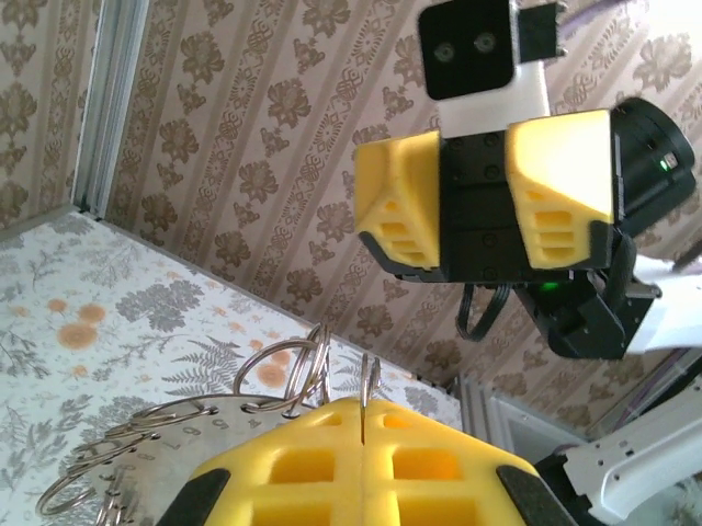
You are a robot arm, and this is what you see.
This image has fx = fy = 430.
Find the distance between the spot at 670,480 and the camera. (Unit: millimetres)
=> 399 millimetres
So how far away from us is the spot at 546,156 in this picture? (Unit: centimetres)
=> 11.6 centimetres
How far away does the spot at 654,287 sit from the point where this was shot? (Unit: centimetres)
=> 28.5 centimetres
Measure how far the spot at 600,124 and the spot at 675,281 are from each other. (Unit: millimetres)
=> 240 millimetres
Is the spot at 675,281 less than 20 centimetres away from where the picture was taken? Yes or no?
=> no
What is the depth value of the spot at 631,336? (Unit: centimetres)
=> 28.9 centimetres
